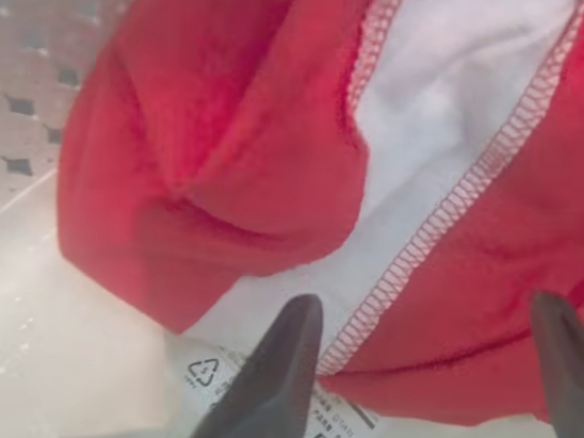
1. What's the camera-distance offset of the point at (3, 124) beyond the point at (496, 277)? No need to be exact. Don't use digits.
four centimetres
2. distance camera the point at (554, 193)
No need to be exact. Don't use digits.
twelve centimetres
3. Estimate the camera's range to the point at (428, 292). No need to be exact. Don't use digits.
thirteen centimetres
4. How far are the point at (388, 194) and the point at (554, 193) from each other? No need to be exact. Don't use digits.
four centimetres
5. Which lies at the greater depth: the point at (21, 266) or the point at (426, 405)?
the point at (21, 266)
